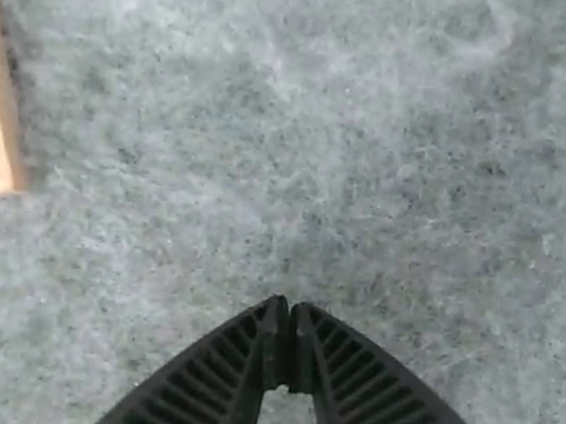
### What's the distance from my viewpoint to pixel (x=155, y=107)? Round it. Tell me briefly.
The z-distance from the camera to pixel (x=155, y=107) is 14 centimeters.

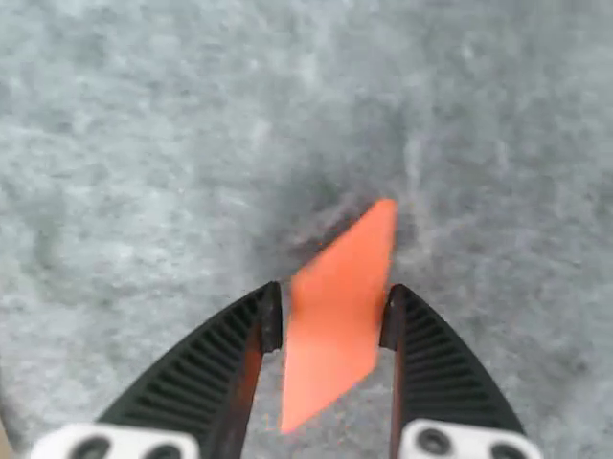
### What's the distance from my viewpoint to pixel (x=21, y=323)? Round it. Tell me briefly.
The z-distance from the camera to pixel (x=21, y=323) is 13 centimeters.

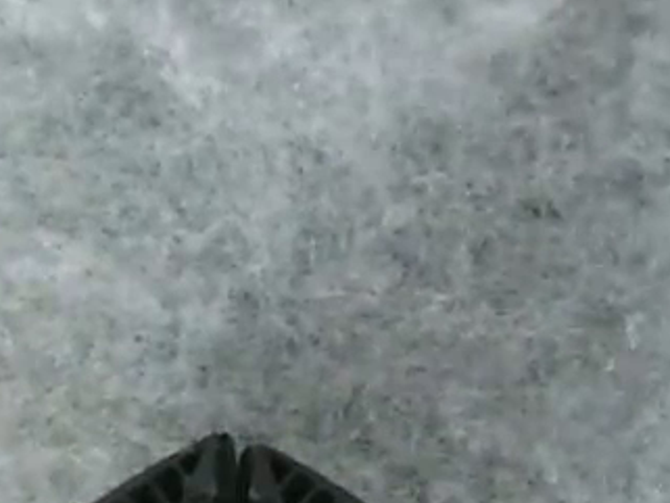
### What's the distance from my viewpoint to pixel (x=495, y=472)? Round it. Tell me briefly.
The z-distance from the camera to pixel (x=495, y=472) is 14 centimeters.

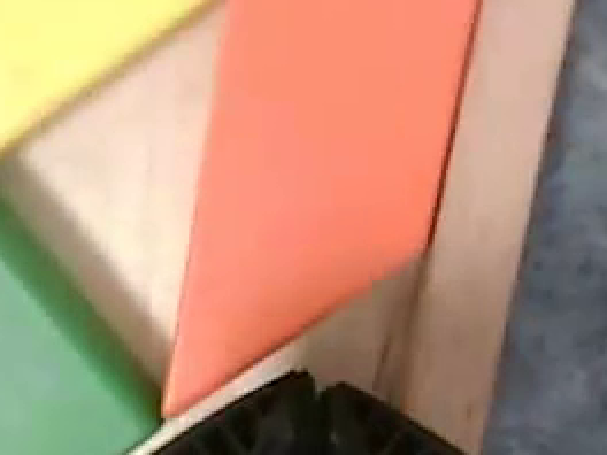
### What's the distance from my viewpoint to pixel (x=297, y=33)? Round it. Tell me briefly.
The z-distance from the camera to pixel (x=297, y=33) is 12 centimeters.

